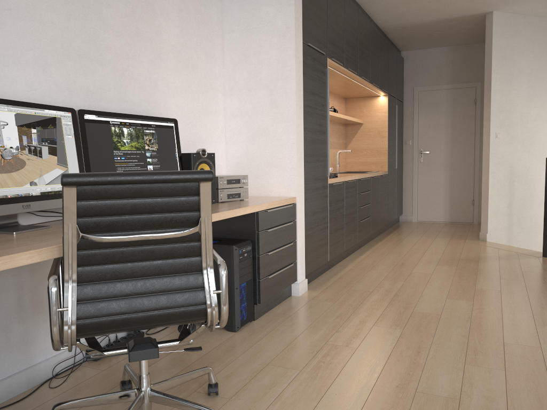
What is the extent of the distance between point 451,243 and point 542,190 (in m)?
1.47

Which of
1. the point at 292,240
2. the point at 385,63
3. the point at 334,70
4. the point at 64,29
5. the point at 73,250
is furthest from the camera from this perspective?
the point at 385,63

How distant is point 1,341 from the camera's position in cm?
205

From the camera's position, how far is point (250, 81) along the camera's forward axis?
3.58m

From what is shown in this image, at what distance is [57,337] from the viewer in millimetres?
1514

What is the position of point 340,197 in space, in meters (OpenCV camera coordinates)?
(0.63, -0.07, 4.51)

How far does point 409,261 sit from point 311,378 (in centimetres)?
274

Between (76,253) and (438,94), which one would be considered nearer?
(76,253)

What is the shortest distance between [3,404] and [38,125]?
3.95 feet

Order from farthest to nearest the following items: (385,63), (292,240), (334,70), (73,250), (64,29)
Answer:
1. (385,63)
2. (334,70)
3. (292,240)
4. (64,29)
5. (73,250)

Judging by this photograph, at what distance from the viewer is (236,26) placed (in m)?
3.58

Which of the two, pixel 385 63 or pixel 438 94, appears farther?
pixel 438 94

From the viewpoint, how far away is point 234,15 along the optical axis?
11.8ft

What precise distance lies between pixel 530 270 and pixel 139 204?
390 centimetres

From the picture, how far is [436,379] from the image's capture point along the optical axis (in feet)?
7.17

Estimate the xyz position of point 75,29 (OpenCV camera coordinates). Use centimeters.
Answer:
(-99, -88, 237)

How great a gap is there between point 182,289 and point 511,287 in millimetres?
2998

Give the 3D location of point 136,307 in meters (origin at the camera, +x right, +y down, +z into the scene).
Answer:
(-0.47, 0.35, 1.61)

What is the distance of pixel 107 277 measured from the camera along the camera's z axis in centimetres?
158

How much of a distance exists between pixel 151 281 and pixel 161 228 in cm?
20

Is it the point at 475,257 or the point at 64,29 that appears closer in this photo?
the point at 64,29

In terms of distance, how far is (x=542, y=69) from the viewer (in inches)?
229

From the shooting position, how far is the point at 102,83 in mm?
2539
